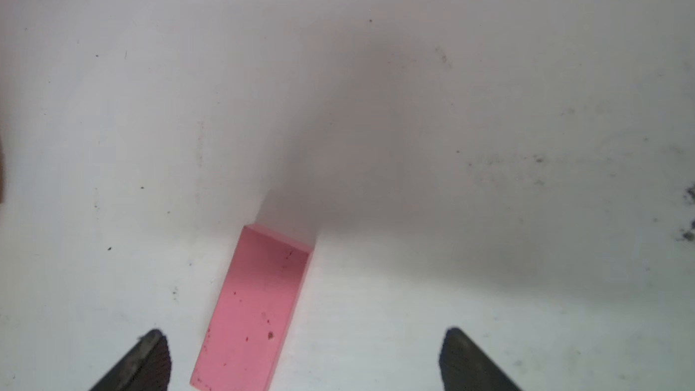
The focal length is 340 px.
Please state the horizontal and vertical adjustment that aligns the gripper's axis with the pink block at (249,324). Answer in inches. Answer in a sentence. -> Aligning the claw with the pink block at (249,324) in the tool frame takes 0.9 in left and 1.0 in down.
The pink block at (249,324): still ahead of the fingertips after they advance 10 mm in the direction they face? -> Yes.
